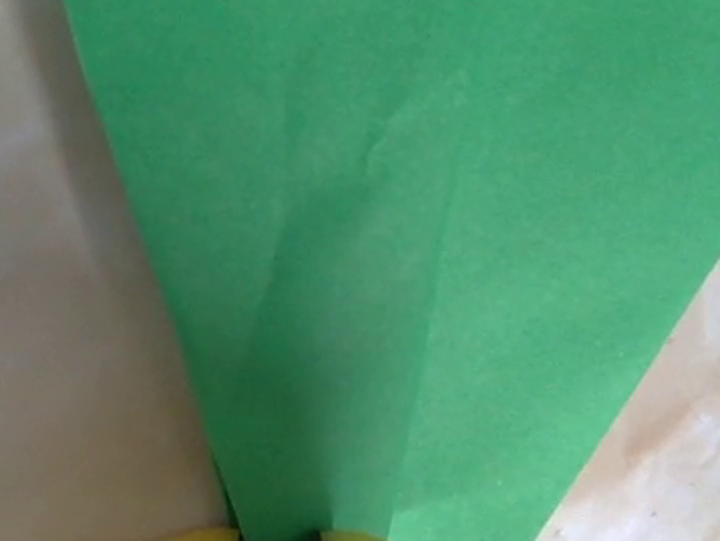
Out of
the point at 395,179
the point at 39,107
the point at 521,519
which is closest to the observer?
the point at 39,107

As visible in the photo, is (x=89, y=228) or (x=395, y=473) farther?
(x=395, y=473)

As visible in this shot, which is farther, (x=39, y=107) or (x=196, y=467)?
(x=196, y=467)

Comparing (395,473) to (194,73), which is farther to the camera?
(395,473)

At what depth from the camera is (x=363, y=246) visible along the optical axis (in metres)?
0.09

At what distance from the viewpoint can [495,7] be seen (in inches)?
3.30

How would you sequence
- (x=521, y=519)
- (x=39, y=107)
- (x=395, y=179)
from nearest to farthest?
(x=39, y=107), (x=395, y=179), (x=521, y=519)

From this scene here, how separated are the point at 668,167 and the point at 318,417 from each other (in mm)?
56

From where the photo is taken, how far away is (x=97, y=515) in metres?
0.08

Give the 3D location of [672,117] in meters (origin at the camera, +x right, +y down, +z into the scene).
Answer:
(0.039, -0.019, 0.103)

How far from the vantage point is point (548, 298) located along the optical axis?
10.3 centimetres

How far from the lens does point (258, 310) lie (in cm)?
8.3

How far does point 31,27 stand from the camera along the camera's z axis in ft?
0.20

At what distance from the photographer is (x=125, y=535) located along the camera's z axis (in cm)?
8.3

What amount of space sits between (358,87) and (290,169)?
0.01m

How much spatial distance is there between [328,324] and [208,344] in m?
0.01

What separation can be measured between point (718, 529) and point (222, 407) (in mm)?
110

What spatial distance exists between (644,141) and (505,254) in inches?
0.92

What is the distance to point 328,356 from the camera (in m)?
0.09

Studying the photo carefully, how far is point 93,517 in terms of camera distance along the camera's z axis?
0.08 metres

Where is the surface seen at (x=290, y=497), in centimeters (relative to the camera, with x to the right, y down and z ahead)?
(-0.8, 2.7, 9.2)

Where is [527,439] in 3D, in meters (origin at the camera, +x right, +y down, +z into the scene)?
(0.023, 0.023, 0.112)
